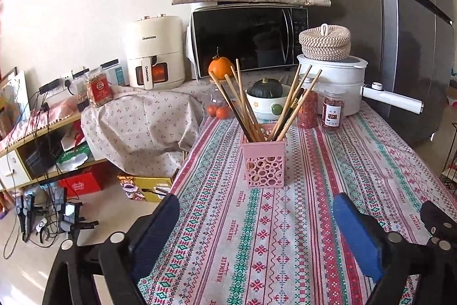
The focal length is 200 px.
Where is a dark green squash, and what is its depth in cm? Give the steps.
Location: (265, 88)
Edges: (251, 87), (282, 89)
Span in the image = sqrt((282 - 251)^2 + (89 - 87)^2) = 31 px
Physical span: about 9.9 cm
Depth = focal length * physical span / span in the image = 200 * 9.9 / 31 = 63.9 cm
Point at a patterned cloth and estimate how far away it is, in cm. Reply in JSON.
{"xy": [252, 269], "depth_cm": 23.8}
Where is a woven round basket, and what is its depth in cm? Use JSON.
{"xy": [325, 42], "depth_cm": 50.5}
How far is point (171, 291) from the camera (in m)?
0.196
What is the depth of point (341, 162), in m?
0.437
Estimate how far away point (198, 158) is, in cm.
48.3
